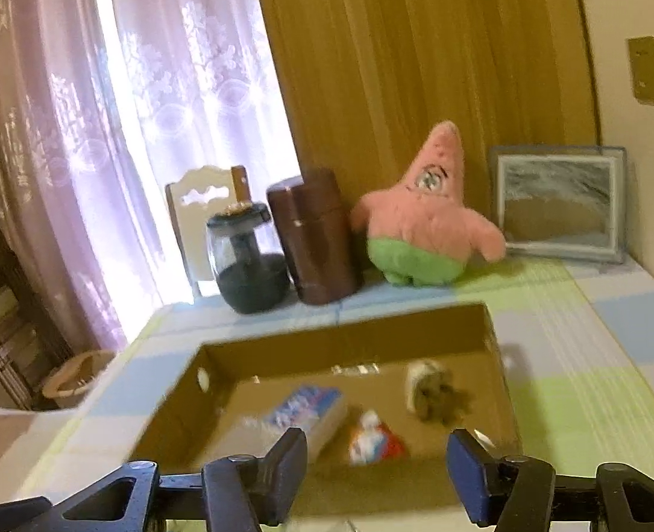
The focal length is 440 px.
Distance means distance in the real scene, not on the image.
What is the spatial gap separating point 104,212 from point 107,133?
1.132ft

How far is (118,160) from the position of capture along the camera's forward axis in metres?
1.679

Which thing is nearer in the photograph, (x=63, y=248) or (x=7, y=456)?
(x=7, y=456)

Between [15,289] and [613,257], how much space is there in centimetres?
255.5

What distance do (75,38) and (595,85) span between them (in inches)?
72.89

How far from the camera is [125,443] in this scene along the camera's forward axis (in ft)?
1.609

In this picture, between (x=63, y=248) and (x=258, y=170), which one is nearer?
(x=258, y=170)

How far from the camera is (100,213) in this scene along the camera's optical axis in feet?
5.865

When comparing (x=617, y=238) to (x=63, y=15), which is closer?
(x=617, y=238)

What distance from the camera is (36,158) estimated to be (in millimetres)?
1733

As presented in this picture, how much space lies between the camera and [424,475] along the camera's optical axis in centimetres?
28.8

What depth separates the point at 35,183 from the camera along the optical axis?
5.856ft

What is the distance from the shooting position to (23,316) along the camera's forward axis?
6.701 feet

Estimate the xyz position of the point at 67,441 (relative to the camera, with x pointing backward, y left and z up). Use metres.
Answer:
(-0.517, 0.367, -0.224)

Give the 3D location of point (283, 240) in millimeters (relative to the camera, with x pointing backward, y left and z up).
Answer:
(-702, 68, 39)

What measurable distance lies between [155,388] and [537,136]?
705mm

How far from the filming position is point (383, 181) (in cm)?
73.5

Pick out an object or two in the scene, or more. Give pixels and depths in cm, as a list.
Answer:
- shallow cardboard box (178, 414): 45.5 cm
- white plug (430, 390): 39.5 cm
- blue-and-white pack (305, 411): 40.7 cm
